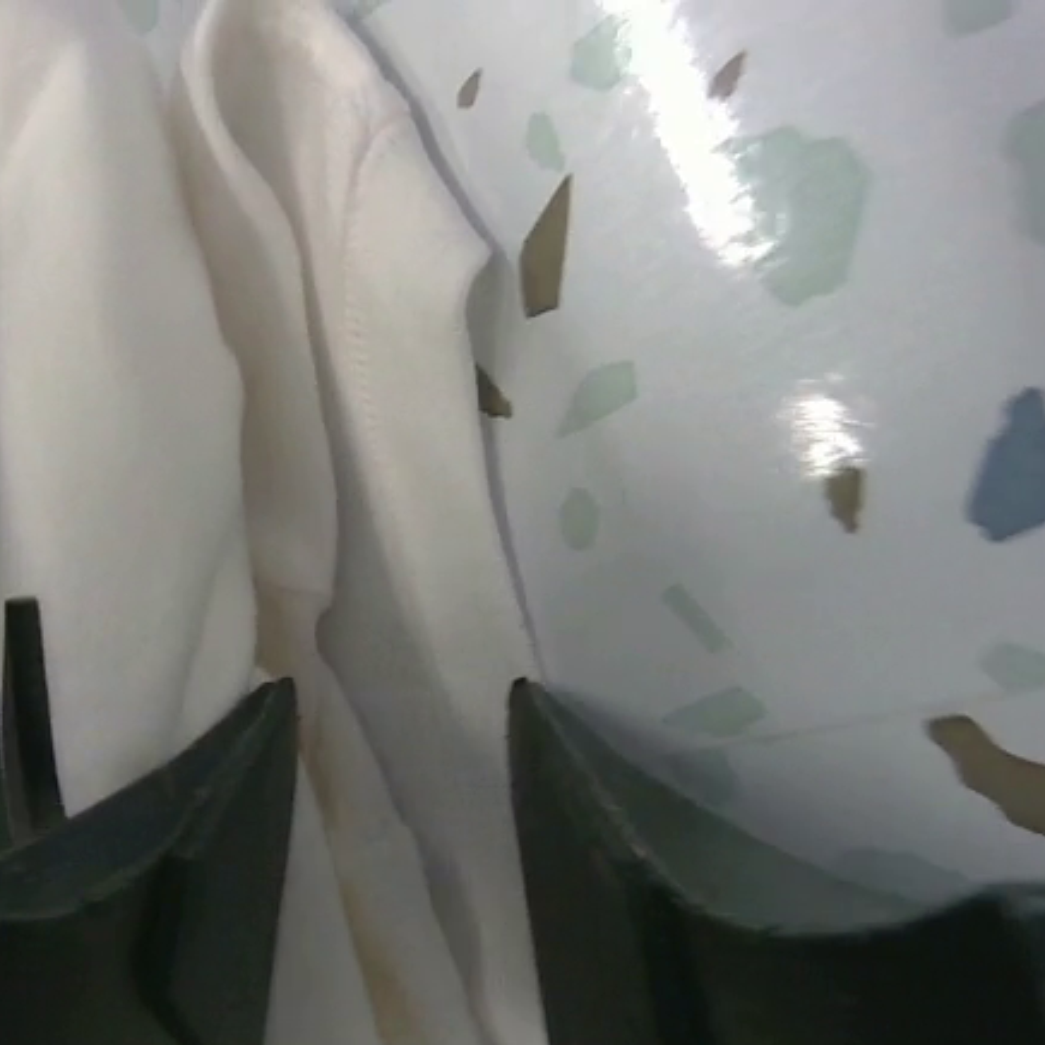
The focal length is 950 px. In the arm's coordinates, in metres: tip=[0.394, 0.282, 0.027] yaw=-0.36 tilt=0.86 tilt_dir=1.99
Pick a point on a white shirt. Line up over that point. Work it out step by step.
White shirt: at (404, 817)
Where the gripper would land: (428, 691)
Error right in the picture ≈ -0.005 m
Error up in the picture ≈ -0.026 m
Picture right, in the arm's axes = (cos(yaw), sin(yaw)) = (cos(-0.36), sin(-0.36)) = (0.936, -0.352)
Picture up, in the arm's axes = (-sin(yaw), cos(yaw)) = (0.352, 0.936)
Move = error right × picture right + error up × picture up = -0.005 × (0.936, -0.352) + (-0.026) × (0.352, 0.936) = (-0.014, -0.023) m
Goal = tip + move = (0.394, 0.282) + (-0.014, -0.023) = (0.380, 0.259) m
Distance to move = √((-0.014)² + (-0.023)²) = 0.027 m
Already lined up (within 0.02 m)? 0.027 ≥ 0.02, so no
